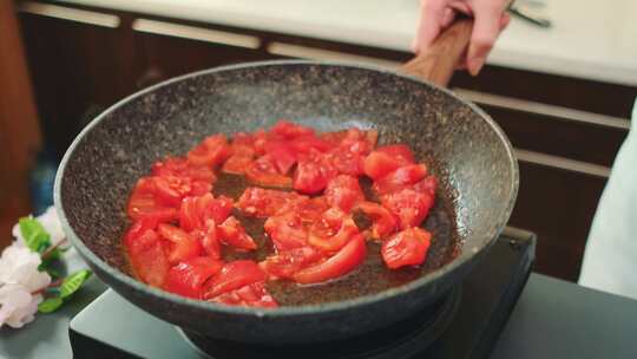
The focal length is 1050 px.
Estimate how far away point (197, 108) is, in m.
0.803
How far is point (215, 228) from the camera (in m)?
0.684
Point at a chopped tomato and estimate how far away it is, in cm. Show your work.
Position in the image: (335, 263)
Opposite edges: (299, 282), (366, 247)
Size in pixels = sqrt((366 - 299)^2 + (282 - 247)^2) = 76 px
Physical size: about 4.8 cm
Depth = focal length * physical size / size in pixels = 1050 * 4.8 / 76 = 66.3 cm
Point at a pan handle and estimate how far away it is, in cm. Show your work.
Position in the image: (441, 54)
Opposite edges: (420, 77), (472, 20)
Size in pixels = sqrt((472 - 420)^2 + (77 - 20)^2) = 77 px
Physical size: about 5.8 cm
Depth = focal length * physical size / size in pixels = 1050 * 5.8 / 77 = 79.1 cm
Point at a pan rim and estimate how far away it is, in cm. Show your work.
Position in the image: (287, 308)
Opposite edges: (57, 209), (513, 202)
Size in pixels = sqrt((513 - 57)^2 + (209 - 202)^2) = 456 px
Physical size: about 24.3 cm
Depth = focal length * physical size / size in pixels = 1050 * 24.3 / 456 = 56.0 cm
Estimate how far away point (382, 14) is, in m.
1.129
